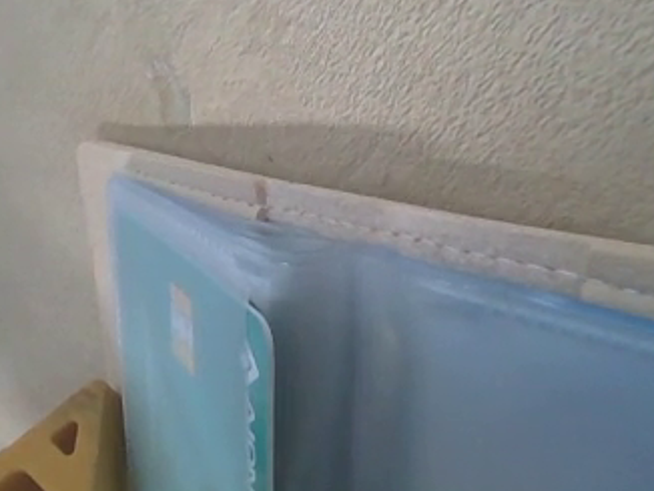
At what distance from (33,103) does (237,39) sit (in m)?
0.077

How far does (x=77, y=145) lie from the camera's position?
153mm

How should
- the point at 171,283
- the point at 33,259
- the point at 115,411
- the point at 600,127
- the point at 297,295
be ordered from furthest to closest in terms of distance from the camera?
the point at 33,259 → the point at 115,411 → the point at 171,283 → the point at 297,295 → the point at 600,127

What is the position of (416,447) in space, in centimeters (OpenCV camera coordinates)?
(1.0, 2.4, 9.2)

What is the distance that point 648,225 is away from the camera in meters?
0.069

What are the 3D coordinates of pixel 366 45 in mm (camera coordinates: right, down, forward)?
(4, -22, 90)

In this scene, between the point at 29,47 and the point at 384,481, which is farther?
the point at 29,47

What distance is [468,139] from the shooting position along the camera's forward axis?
82 millimetres

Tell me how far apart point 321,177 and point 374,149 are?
10 mm

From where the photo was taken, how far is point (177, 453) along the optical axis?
0.119 meters

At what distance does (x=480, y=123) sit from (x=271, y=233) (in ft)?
0.109

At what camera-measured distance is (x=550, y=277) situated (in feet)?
0.253

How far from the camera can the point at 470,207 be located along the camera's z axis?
0.273 feet

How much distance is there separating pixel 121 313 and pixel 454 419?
67 mm

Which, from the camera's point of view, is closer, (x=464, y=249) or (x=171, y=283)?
(x=464, y=249)

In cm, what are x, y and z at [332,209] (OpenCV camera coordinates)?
(0.0, -0.4, 9.9)

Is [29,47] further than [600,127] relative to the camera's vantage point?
Yes

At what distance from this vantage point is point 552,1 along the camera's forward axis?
2.86 inches

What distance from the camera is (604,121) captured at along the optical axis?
71 mm

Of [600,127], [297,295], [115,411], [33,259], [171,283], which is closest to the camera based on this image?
[600,127]

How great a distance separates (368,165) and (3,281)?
14.4 centimetres

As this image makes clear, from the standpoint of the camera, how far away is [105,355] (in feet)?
0.526
